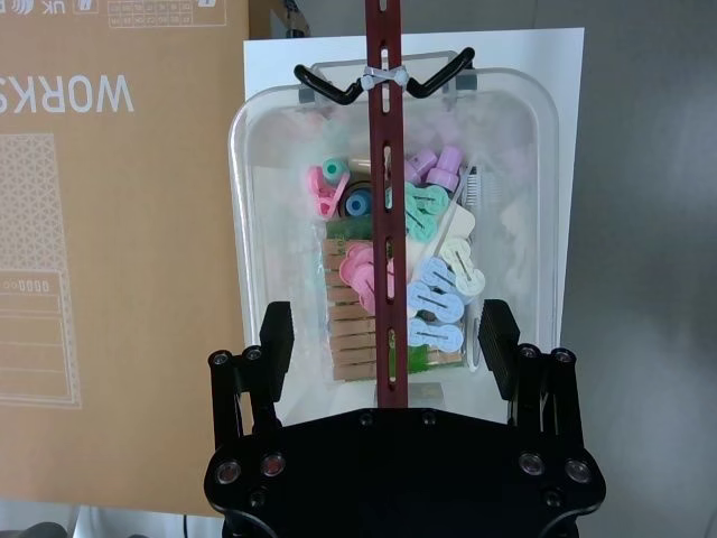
Operator: Which is farther away in this picture, the slotted red bar at pixel <383, 135> or the basket at pixel <255, 191>? Reply in plain English.
Robot: Comparing the basket at pixel <255, 191> and the slotted red bar at pixel <383, 135>, the more distant object is the basket.
Operator: Need the closer of the point at <390, 470> and the point at <322, 223> to the camera. Reply in plain English.
Robot: In the comparison between the point at <390, 470> and the point at <322, 223>, the closer to the camera is the point at <390, 470>.
Operator: what is distance of the point at <685, 410> to the camera
Measure in inches. Reply in plain English.
Robot: The camera sees the point at <685, 410> at a depth of 38.4 inches.
Operator: Give the 3D distance separating the point at <322, 223> and the basket at pixel <255, 191>. Measure in inches. Reply in plain English.
Robot: Going straight from the point at <322, 223> to the basket at pixel <255, 191> covers 4.9 inches.
Operator: Taking 30 inches as the threshold, is the point at <481, 256> beyond it from the camera? Write 1 for yes and 0 for no.
Robot: 0
